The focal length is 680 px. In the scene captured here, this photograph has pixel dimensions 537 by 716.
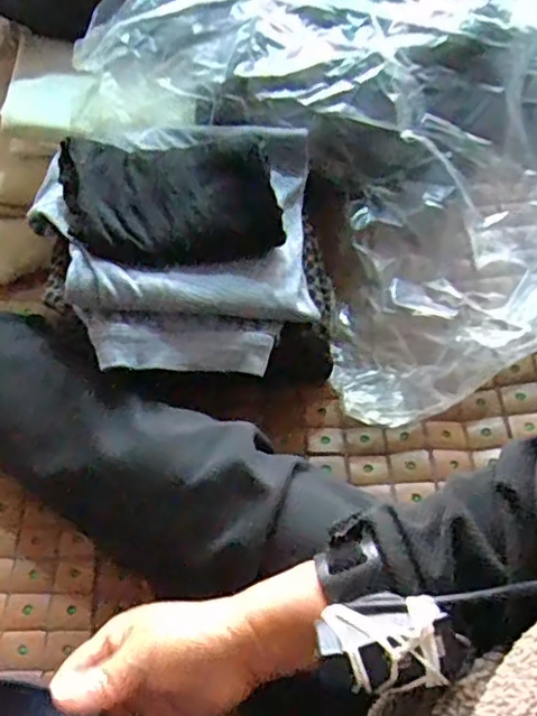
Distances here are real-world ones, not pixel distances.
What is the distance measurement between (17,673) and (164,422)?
236 mm

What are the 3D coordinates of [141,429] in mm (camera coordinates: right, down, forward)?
(-98, 58, 515)

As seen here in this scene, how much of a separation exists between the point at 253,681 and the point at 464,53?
59.1 centimetres

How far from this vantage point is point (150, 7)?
63.6 cm

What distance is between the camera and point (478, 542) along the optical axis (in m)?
0.35

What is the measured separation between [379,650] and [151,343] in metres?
0.32

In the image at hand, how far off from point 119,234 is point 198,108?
0.565 feet

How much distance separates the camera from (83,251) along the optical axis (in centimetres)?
54.9

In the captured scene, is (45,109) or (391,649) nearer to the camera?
(391,649)

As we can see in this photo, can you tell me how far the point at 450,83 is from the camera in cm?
67.3

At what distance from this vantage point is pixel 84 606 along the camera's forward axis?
1.785 feet

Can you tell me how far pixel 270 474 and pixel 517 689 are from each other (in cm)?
25.3

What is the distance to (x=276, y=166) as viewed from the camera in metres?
0.64

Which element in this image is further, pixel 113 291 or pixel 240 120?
pixel 240 120

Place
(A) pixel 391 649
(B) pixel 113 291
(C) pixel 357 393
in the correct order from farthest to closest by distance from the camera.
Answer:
(C) pixel 357 393 > (B) pixel 113 291 > (A) pixel 391 649

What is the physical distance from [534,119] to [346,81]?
0.20 metres

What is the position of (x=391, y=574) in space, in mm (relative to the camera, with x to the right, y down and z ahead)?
(65, 117, 356)

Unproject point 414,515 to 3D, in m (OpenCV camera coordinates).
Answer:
(0.081, 0.091, 0.380)

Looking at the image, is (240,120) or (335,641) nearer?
(335,641)

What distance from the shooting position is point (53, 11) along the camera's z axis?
72.2 cm

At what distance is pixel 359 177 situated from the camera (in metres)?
0.68

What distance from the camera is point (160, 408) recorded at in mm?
537

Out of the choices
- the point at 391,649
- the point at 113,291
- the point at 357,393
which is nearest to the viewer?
the point at 391,649
